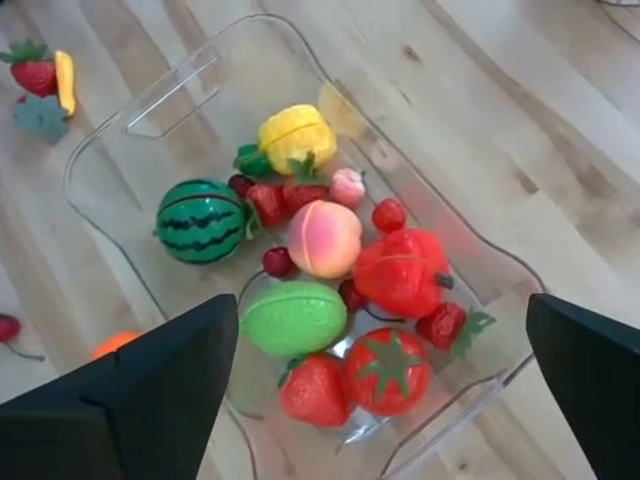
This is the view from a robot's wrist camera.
Tell me the sideways offset of the yellow fruit at (296, 138) relative to the end effector. Answer: Roughly 2.0 inches to the left.
Relative to the gripper, where exactly is the green fruit at (292, 318): left/right, above/below, ahead/behind? Answer: Estimate: 2.0 inches to the left, 3.5 inches down and 5.8 inches forward.
nearest to the jaws — the tomato at (386, 371) or the striped melon at (199, 222)? Answer: Closest is the tomato.
What is the depth gap between the gripper fingertips and the yellow fruit at (296, 138), along the approach direction only? Answer: Around 8.6 inches to go.
